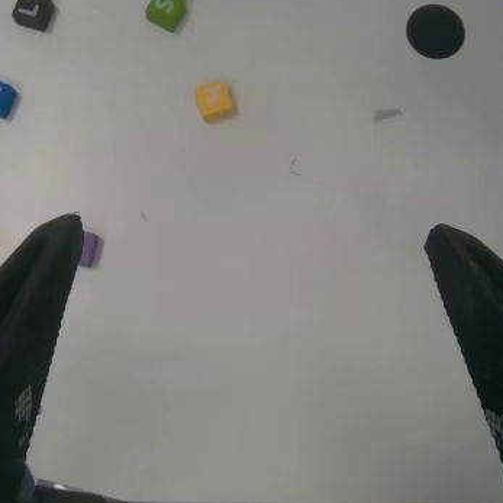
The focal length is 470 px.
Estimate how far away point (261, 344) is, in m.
0.42
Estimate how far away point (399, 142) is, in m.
0.45
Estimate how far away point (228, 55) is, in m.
0.46
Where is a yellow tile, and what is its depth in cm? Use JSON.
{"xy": [215, 100], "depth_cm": 43.4}
